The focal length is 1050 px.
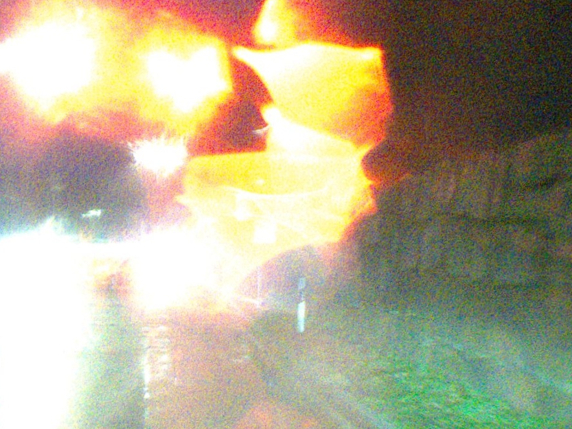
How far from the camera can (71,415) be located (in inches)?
381

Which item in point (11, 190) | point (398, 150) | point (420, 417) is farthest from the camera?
point (11, 190)

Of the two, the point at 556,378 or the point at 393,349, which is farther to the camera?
the point at 393,349

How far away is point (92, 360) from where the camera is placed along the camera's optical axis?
14594mm

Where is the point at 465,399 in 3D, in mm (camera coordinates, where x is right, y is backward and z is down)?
(1728, -10287, 1714)

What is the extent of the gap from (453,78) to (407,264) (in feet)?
36.0

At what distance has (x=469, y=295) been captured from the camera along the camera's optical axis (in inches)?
443

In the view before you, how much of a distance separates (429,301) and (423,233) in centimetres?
108

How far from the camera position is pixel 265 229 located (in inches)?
1135

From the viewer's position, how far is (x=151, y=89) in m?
28.5

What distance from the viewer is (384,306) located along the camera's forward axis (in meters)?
15.3

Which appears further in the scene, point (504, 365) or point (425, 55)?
point (425, 55)

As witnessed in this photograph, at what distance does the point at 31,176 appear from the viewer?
37677 millimetres

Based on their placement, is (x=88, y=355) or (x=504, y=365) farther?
(x=88, y=355)

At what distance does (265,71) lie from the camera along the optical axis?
94.2ft

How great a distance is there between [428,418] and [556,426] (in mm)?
1335

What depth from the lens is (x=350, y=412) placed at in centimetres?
1099

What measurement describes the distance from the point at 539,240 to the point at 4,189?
30.6m

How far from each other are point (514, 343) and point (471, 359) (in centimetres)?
136

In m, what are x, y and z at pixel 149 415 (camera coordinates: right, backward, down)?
(-1.31, -9.99, 1.85)

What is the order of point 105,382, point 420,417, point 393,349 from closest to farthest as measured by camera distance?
point 420,417 < point 105,382 < point 393,349

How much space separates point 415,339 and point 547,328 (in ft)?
13.7

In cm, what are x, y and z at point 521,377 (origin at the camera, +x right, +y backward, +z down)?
(207, -941, 137)
